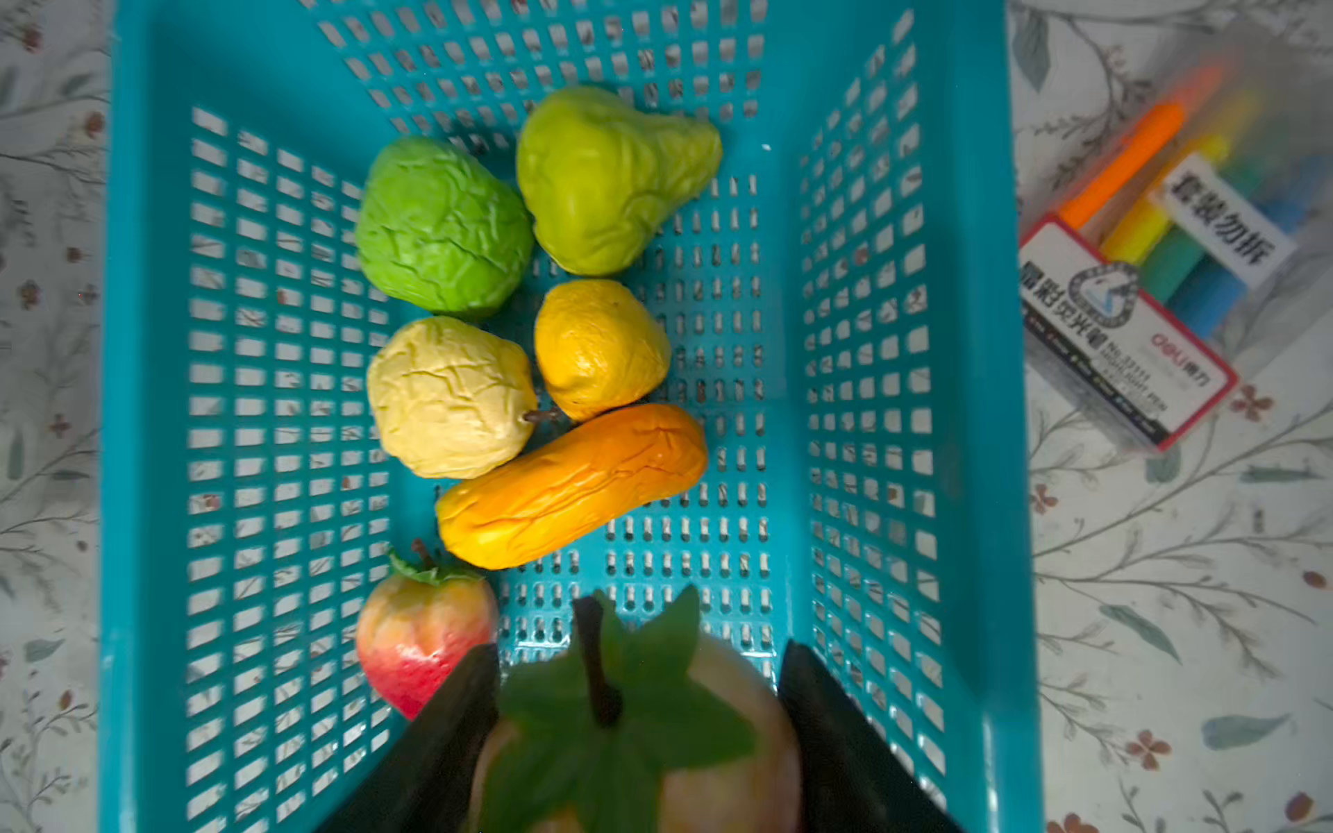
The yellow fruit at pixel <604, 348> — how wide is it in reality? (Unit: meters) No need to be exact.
0.05

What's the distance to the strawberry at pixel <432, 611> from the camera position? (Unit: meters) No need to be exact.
0.19

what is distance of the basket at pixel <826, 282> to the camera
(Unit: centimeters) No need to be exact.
19

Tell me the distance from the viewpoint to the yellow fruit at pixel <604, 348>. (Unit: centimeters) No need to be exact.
18

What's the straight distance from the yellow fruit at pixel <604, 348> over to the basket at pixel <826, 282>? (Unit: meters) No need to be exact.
0.09

